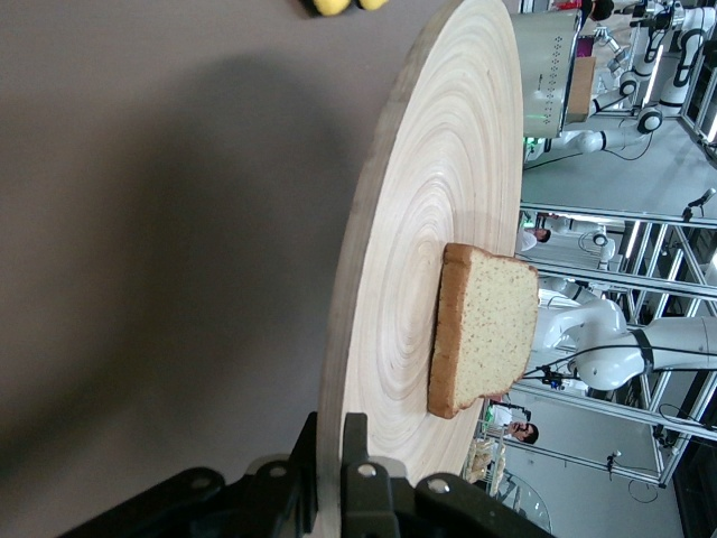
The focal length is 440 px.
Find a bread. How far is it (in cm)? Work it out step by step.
Location: (489, 290)
Edge pixels: (477, 397), (493, 254)
Span in pixels = √((493 − 477)² + (397 − 254)²) = 144 px
Physical span ≈ 9.8 cm
Depth = focal length × physical span ÷ span in pixels = 440 × 9.8 ÷ 144 = 29.9 cm
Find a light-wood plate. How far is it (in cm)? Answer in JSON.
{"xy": [439, 182], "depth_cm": 23.6}
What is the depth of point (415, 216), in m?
0.221
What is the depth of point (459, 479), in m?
0.112
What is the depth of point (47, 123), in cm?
15.3
